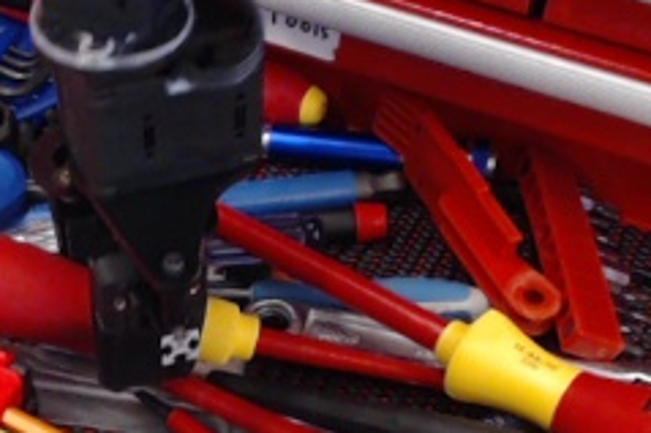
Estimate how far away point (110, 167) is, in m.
0.414
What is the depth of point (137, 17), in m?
0.384
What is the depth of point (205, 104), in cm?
41.0
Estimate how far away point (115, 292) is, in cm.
41.9
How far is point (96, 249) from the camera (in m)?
0.477
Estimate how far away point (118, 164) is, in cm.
41.4
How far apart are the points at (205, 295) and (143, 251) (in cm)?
3.2
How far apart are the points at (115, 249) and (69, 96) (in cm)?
4.5
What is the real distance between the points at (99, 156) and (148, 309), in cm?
4.0
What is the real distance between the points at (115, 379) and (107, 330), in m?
0.023
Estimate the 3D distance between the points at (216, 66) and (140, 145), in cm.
2.8
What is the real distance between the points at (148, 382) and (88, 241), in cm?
4.6
